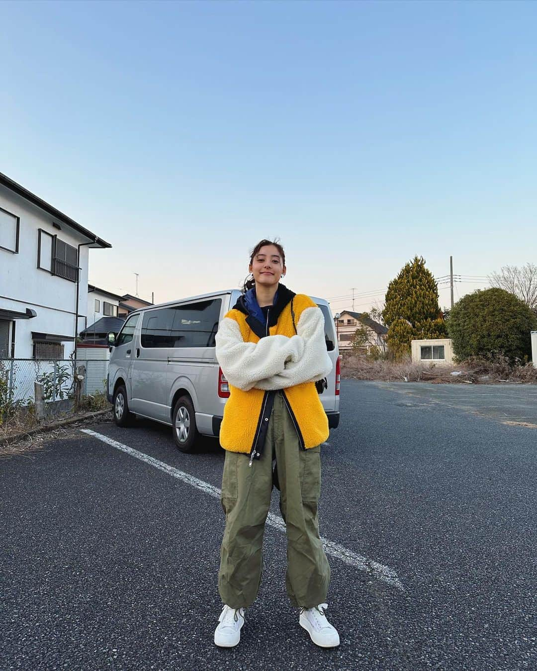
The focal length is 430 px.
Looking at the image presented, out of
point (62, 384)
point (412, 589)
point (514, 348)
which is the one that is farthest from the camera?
point (514, 348)

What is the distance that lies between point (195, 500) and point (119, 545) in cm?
98

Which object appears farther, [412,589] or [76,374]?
[76,374]

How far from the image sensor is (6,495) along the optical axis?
3.91m

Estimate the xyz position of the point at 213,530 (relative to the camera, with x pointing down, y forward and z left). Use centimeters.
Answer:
(142, 311, 40)

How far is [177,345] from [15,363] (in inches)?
134

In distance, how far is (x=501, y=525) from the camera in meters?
3.28

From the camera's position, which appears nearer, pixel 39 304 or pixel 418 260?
pixel 39 304

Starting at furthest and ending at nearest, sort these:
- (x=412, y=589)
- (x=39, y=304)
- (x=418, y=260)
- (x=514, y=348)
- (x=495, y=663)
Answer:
1. (x=418, y=260)
2. (x=514, y=348)
3. (x=39, y=304)
4. (x=412, y=589)
5. (x=495, y=663)

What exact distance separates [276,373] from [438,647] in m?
1.38

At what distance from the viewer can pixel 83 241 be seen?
14.1 m

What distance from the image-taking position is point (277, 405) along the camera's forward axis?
193 cm

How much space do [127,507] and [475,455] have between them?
14.2ft

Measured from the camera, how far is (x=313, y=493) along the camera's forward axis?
6.23 ft

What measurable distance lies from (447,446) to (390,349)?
23843 mm

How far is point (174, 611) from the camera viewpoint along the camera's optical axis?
2104mm

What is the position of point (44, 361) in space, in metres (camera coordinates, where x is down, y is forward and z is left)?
(0.50, 8.05, 4.22)

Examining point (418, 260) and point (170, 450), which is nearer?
point (170, 450)

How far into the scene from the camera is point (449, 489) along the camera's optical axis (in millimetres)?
4141

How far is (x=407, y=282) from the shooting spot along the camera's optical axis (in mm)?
30375

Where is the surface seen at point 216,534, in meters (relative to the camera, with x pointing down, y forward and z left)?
(1.42, 3.03, 0.37)

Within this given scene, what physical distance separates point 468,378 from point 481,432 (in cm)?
1338

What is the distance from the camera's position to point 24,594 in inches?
89.3
